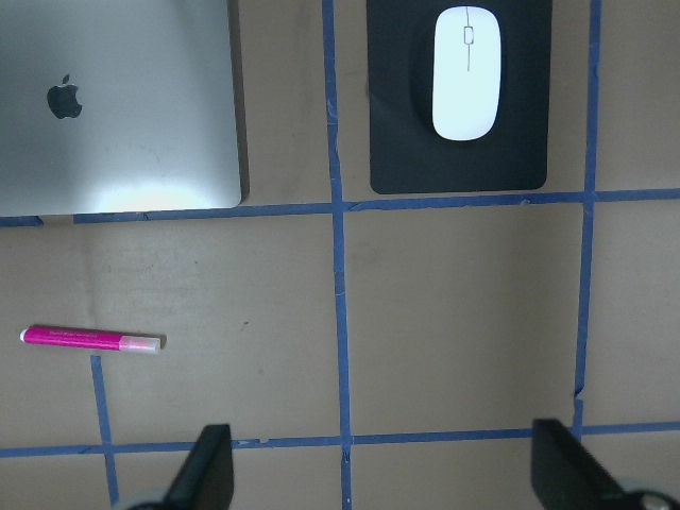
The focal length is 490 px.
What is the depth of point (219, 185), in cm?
45.7
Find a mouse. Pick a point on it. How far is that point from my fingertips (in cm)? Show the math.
Where the fingertips would meet: at (378, 432), depth ≈ 16.0 cm
Mouse: at (466, 72), depth ≈ 42.7 cm
Forward = object depth - fingertip depth = 42.7 - 16.0 = 26.7 cm
Right of the fingertips ≈ 9.6 cm
Down from the fingertips ≈ -21.5 cm
Straight-line distance = √(forward² + right² + down²) = √(26.7² + 9.6² + (-21.5)²) = 35.6 cm
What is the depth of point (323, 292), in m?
0.484
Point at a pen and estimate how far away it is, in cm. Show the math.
Position in the image: (91, 340)
Opposite edges: (20, 334), (159, 345)
Apparent span = √((159 - 20)² + (345 - 334)²) = 139 px
Actual span ≈ 13.4 cm
Distance = focal length × actual span / apparent span = 490 × 13.4 / 139 = 47.2 cm
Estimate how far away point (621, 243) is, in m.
0.476
